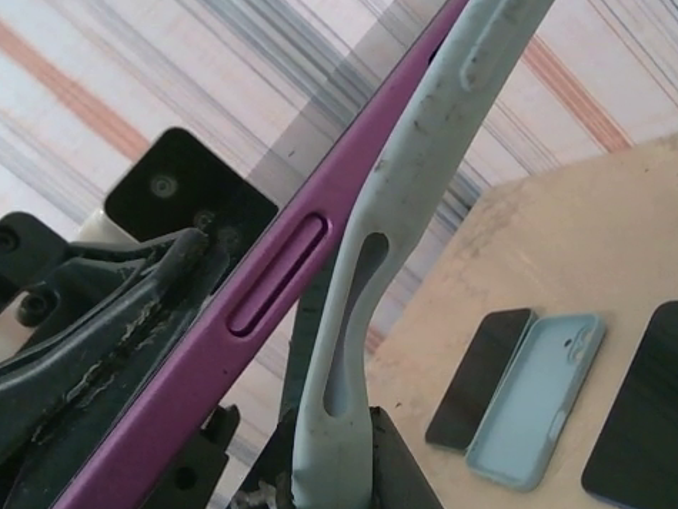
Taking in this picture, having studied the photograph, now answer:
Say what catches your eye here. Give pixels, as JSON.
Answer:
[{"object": "pale grey-blue phone case", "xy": [363, 265]}]

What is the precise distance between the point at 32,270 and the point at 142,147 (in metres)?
0.621

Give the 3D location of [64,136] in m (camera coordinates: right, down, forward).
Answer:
(-0.345, -0.149, 0.697)

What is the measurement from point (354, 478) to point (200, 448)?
0.347ft

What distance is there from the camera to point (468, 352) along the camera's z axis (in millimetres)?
555

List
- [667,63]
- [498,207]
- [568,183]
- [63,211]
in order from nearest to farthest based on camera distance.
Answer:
[667,63], [568,183], [63,211], [498,207]

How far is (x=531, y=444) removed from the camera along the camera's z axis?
16.31 inches

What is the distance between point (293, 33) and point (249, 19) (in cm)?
6.4

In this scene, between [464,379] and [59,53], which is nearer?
[464,379]

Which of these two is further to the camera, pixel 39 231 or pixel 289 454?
pixel 39 231

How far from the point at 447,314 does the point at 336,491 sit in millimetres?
606

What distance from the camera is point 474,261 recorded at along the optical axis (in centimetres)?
70.2

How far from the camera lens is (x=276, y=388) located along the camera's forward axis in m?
0.769

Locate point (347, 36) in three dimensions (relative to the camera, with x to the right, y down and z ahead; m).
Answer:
(0.011, -0.288, 0.736)

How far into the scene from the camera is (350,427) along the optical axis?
7.2 centimetres

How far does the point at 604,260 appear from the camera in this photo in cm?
49.9

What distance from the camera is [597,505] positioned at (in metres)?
0.345

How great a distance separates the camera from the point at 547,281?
547mm
